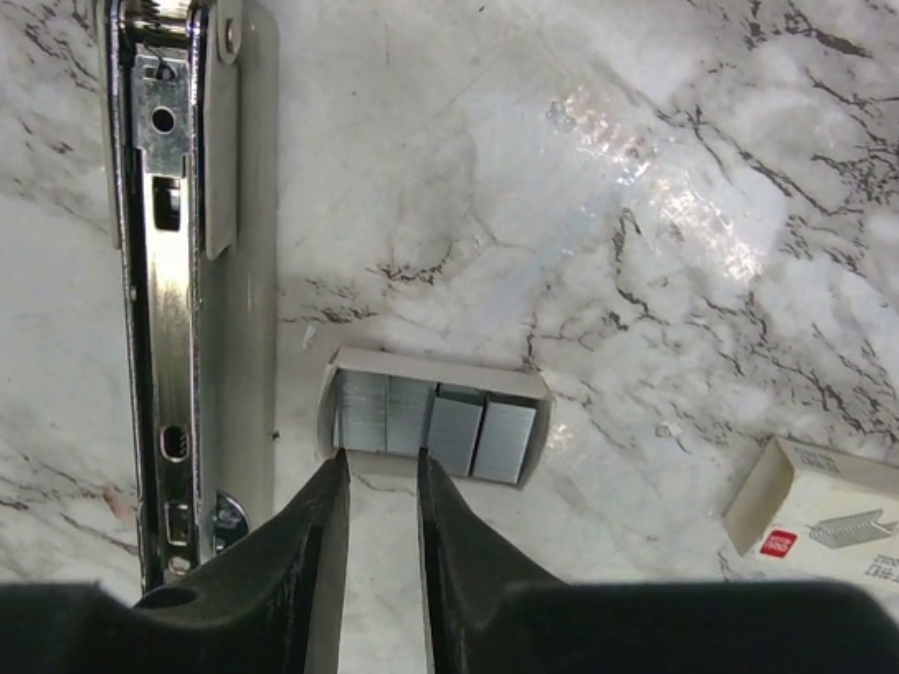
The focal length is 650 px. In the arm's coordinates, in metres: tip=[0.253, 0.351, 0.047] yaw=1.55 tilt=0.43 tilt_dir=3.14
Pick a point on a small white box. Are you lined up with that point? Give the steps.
Small white box: at (813, 509)
Where the gripper would land: (386, 431)
Error right in the image ≈ 0.115 m
Error up in the image ≈ -0.024 m
Image right, in the arm's axes = (cos(yaw), sin(yaw)) = (cos(1.55), sin(1.55)) = (0.021, 1.000)
Image up, in the arm's axes = (-sin(yaw), cos(yaw)) = (-1.000, 0.021)
Move = error right × image right + error up × image up = 0.115 × (0.021, 1.000) + (-0.024) × (-1.000, 0.021) = (0.026, 0.114) m
New position = tip + move = (0.253, 0.351) + (0.026, 0.114) = (0.279, 0.465) m
Distance to move = √(0.026² + 0.114²) = 0.117 m
Lined up (within 0.02 m)? 0.117 ≥ 0.02, so no
